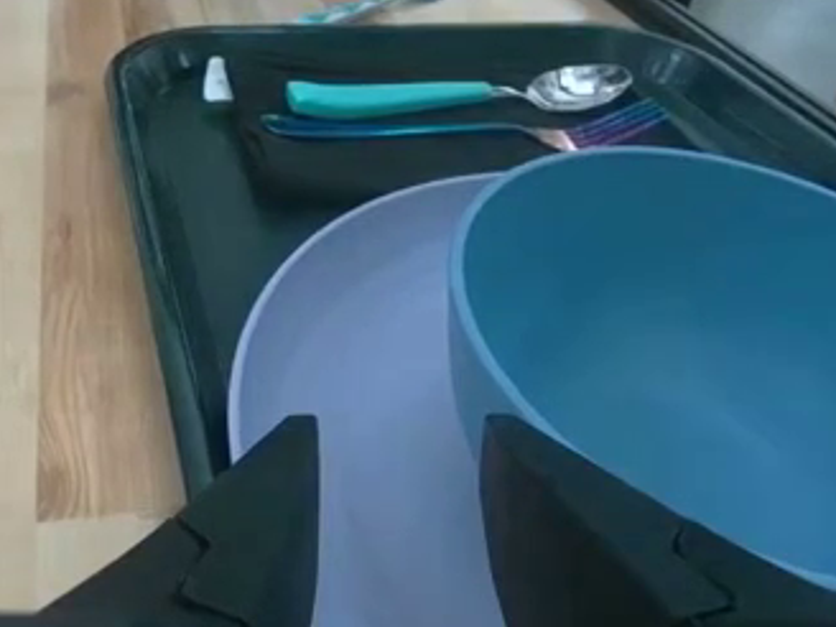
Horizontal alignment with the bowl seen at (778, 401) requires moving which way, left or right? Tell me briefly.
Relative to the gripper, the bowl seen at (778, 401) is on the right.
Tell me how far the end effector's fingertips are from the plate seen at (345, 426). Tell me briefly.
The plate seen at (345, 426) lies roughly 155 millimetres from the fingertips.
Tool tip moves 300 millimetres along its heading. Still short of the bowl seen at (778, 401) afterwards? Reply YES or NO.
NO
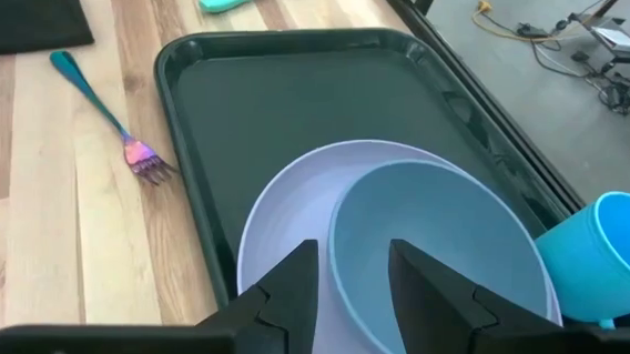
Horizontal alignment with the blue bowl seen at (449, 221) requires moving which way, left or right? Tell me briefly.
Relative to the gripper, the blue bowl seen at (449, 221) is on the right.
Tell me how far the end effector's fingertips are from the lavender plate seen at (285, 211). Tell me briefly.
The lavender plate seen at (285, 211) lies roughly 192 millimetres from the fingertips.
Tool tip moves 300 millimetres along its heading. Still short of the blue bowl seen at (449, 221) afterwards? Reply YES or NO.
NO
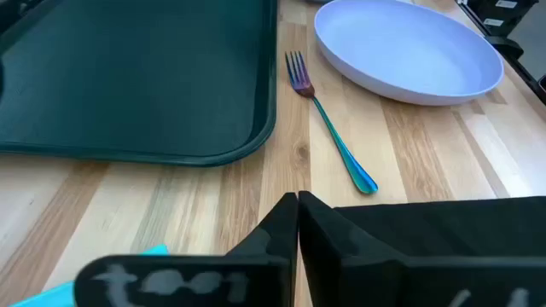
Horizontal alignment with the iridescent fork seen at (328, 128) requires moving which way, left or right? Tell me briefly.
Relative to the gripper, the iridescent fork seen at (328, 128) is on the right.
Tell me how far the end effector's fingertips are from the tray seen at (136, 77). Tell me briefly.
The tray seen at (136, 77) lies roughly 276 millimetres from the fingertips.
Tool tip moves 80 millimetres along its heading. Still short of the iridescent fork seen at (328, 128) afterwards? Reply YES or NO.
YES
